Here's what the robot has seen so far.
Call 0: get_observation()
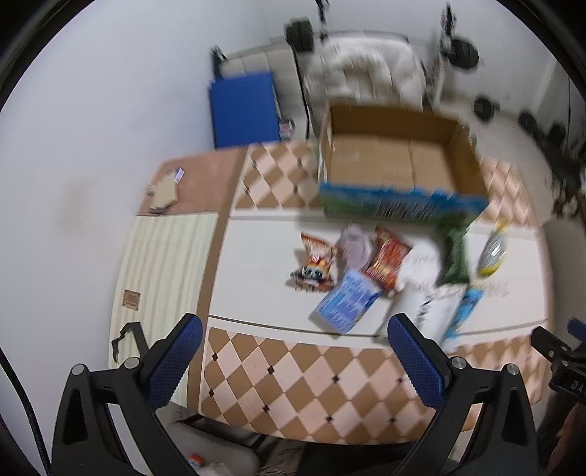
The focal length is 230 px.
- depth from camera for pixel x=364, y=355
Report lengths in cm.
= 35.1
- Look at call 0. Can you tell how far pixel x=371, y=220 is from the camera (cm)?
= 43.4
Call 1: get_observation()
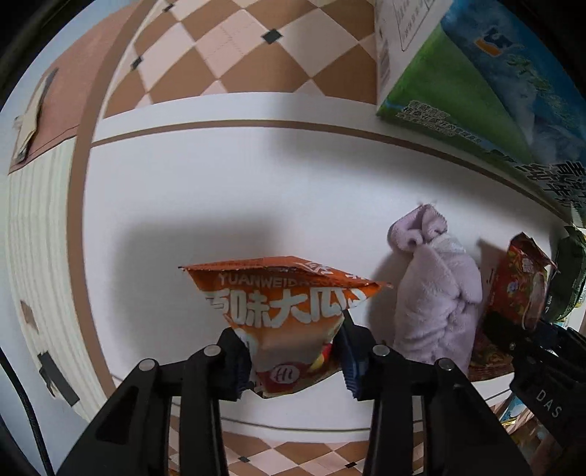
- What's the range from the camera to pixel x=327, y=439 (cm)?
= 11.9
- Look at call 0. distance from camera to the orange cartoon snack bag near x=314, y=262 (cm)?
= 38.1
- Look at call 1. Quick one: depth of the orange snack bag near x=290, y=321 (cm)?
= 8.0
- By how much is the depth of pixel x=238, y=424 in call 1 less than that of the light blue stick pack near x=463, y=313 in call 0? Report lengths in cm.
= 19.5
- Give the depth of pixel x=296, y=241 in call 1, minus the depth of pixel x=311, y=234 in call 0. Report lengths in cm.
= -34.9
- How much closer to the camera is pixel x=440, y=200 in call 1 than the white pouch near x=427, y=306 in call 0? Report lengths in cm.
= 21.2
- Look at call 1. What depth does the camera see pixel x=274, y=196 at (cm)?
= 9.9
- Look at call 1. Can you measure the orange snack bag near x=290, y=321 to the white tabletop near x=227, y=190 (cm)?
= 6.5
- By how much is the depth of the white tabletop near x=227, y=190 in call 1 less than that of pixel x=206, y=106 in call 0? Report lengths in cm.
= 70.7
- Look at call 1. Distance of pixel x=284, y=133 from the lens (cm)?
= 9.5
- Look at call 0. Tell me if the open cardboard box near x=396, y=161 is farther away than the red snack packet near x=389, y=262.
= yes
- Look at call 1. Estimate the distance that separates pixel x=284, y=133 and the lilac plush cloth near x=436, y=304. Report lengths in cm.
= 11.5
